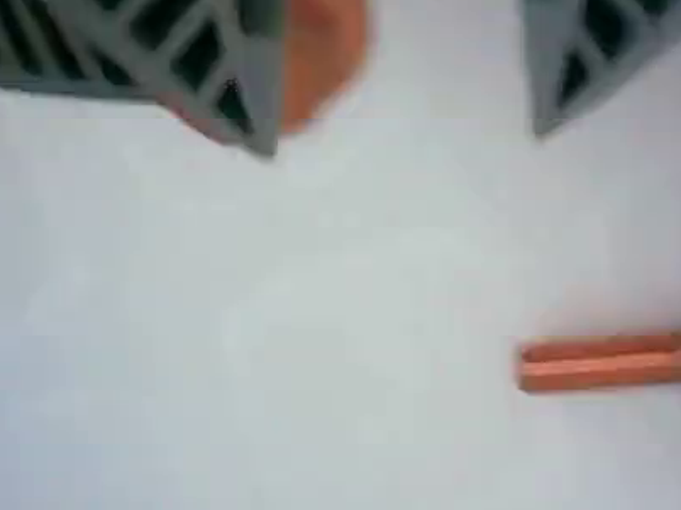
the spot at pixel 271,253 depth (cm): 26.8
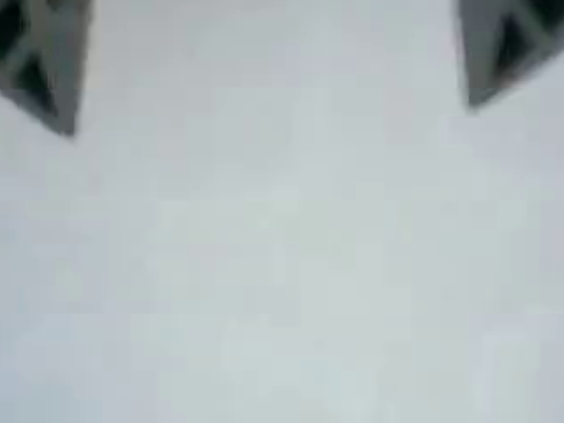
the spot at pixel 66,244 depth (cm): 22.9
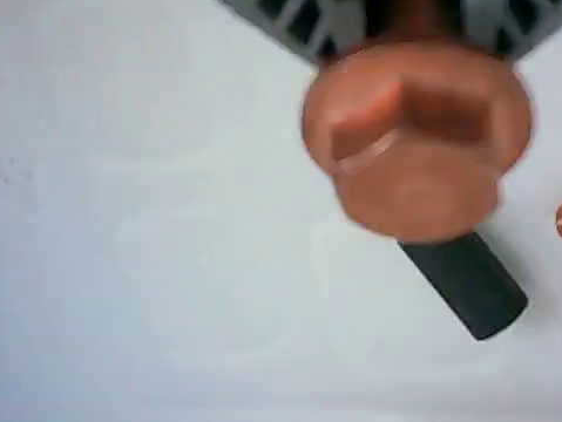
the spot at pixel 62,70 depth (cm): 28.4
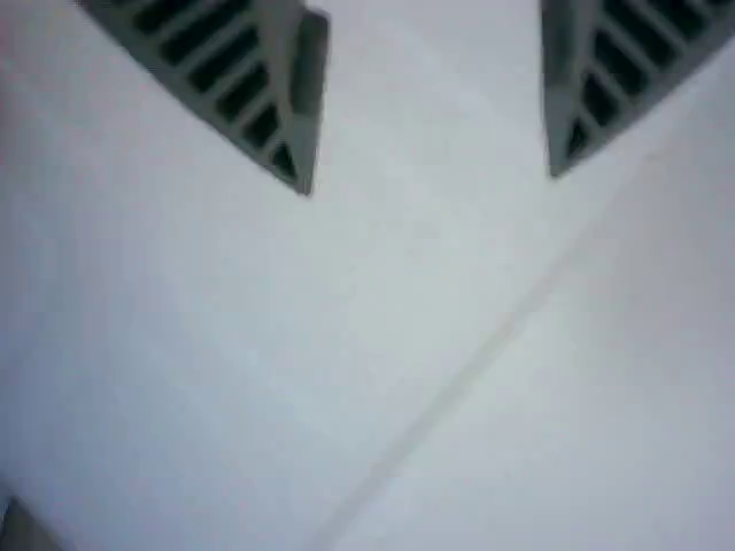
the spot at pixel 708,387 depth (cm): 24.9
